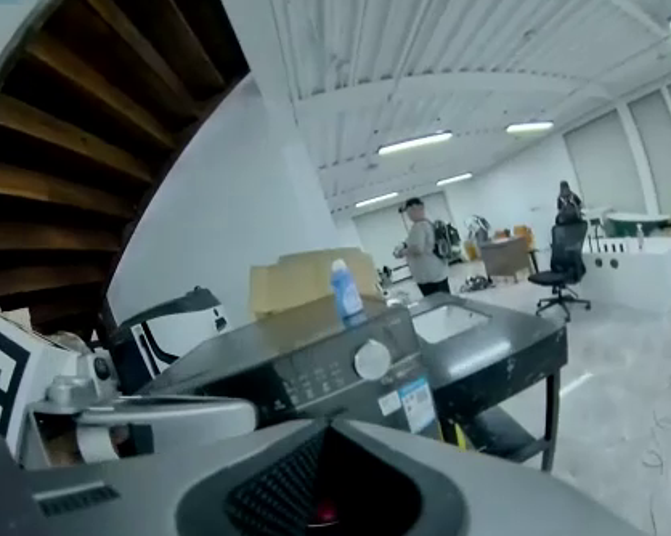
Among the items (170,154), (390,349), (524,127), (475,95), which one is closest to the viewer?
(390,349)

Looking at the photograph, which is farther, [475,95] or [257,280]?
[475,95]

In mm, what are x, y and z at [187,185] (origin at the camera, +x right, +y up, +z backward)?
(-984, 574, -1455)

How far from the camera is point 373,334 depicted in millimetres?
395

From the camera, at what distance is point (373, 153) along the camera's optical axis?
381.3 cm

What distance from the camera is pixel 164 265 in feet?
4.69

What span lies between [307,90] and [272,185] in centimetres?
125.3

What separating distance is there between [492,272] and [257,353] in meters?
4.52

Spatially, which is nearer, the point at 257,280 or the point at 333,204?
the point at 257,280

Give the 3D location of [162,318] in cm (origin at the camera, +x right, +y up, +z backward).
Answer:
(-85.9, -23.2, -103.2)

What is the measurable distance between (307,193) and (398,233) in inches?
138.11

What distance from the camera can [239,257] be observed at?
148.7 centimetres

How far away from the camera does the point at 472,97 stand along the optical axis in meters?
2.68

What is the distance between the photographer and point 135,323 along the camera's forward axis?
0.99 m

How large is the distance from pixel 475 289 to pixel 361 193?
2795 mm

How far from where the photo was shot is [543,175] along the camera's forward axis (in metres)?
4.00

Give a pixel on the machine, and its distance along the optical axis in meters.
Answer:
[370, 358], 0.373 meters

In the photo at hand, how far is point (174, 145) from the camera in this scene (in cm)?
140.4
